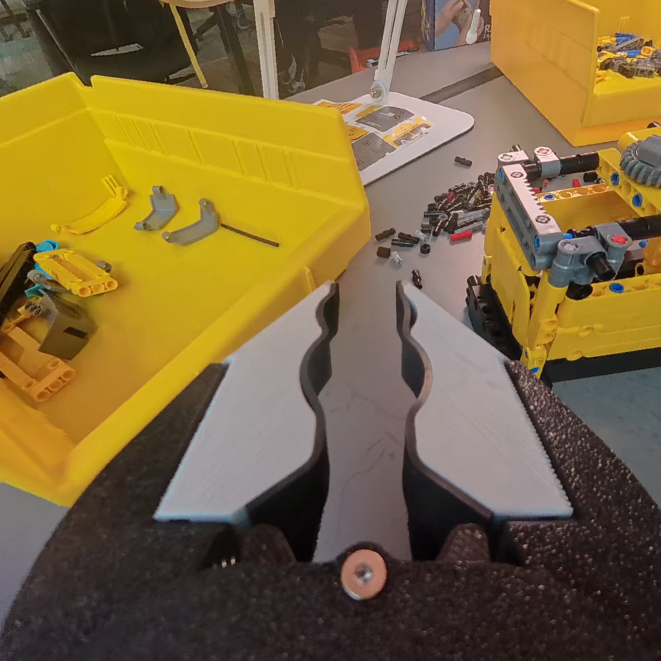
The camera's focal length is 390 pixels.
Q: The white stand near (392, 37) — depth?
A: 38.3 cm
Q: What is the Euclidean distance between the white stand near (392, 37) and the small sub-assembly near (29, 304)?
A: 39.1 cm
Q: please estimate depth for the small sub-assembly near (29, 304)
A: 27.6 cm
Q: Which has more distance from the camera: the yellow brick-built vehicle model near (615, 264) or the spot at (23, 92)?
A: the spot at (23, 92)
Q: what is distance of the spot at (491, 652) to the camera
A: 4.3 cm
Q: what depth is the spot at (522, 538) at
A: 5.8 cm
